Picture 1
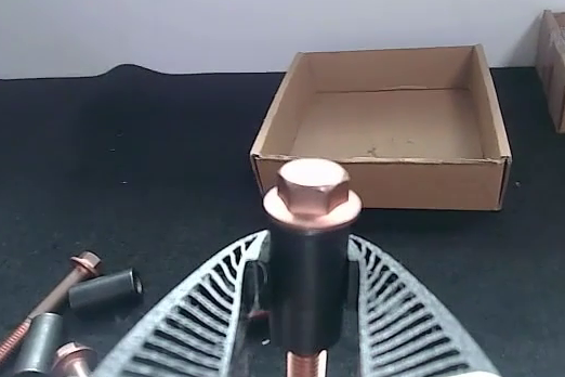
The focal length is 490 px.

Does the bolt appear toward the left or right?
left

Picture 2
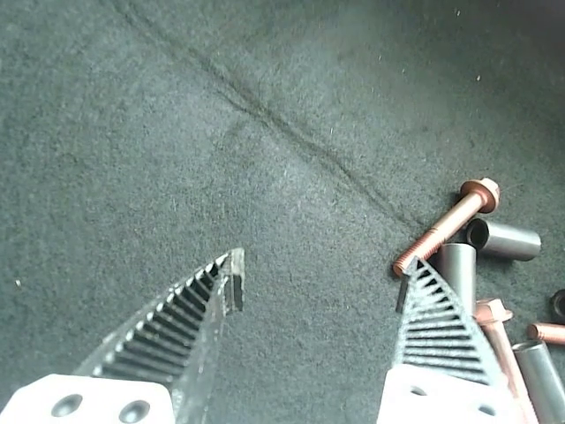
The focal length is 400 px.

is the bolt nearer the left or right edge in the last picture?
right

